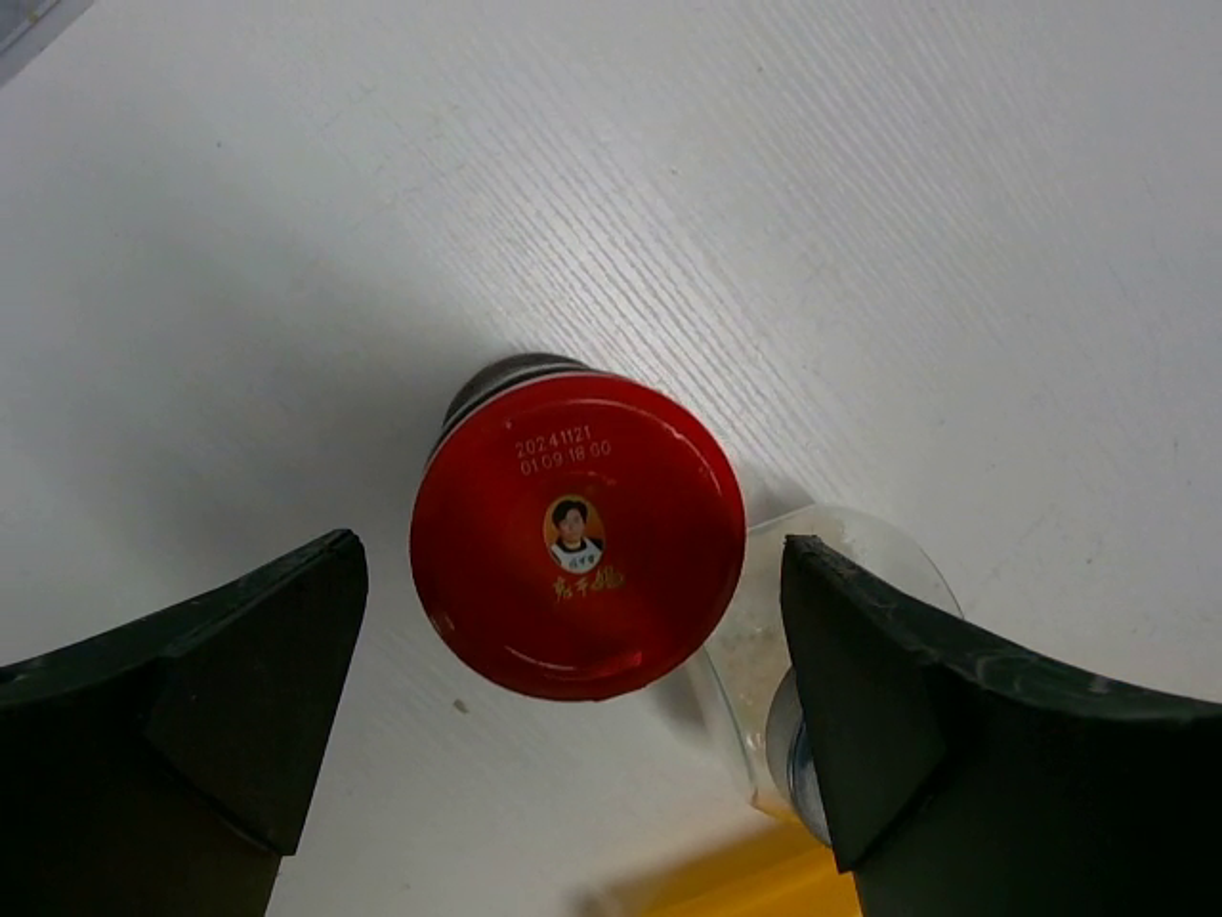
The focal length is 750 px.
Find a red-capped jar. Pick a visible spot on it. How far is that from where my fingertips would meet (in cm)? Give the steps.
Where the fingertips would meet: at (569, 550), depth ≈ 14.9 cm
Red-capped jar: at (579, 526), depth ≈ 14.3 cm
Ahead = object depth - fingertip depth = 14.3 - 14.9 = -0.6 cm
Right of the fingertips ≈ 0.2 cm
Down from the fingertips ≈ -0.5 cm
Straight-line distance = sqrt(ahead^2 + right^2 + down^2) = sqrt((-0.6)^2 + 0.2^2 + (-0.5)^2) = 0.8 cm
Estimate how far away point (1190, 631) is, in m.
0.334
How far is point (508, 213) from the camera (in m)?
0.258
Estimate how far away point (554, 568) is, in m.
0.144
